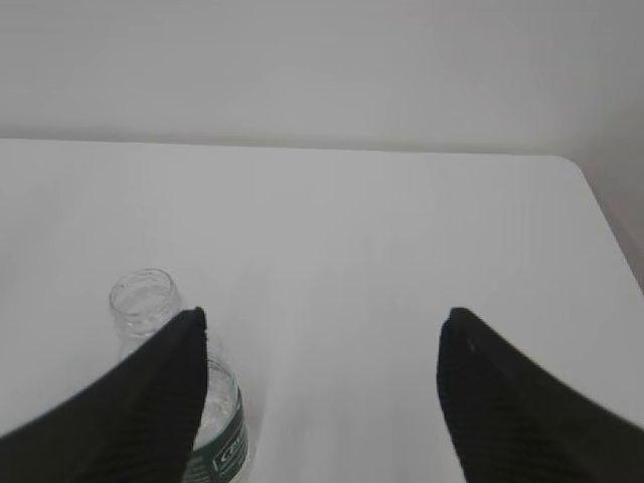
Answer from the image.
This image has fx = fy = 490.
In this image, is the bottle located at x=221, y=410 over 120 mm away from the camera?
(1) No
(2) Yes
2
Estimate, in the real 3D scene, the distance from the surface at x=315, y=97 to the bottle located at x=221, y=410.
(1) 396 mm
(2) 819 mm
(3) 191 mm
1
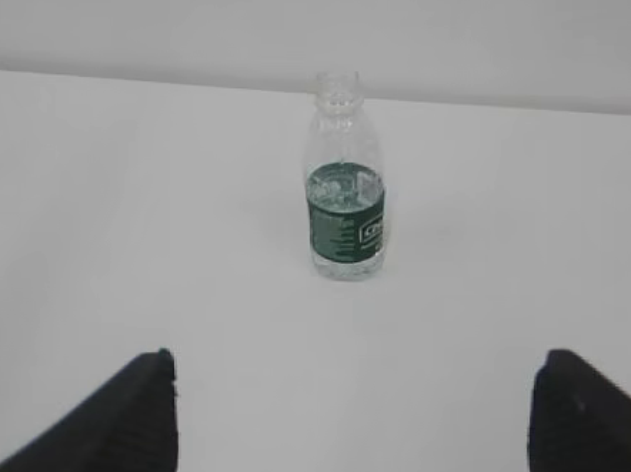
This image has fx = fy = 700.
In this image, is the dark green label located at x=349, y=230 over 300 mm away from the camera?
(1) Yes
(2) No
1
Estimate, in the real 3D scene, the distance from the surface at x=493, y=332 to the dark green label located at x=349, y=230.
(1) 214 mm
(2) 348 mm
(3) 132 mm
3
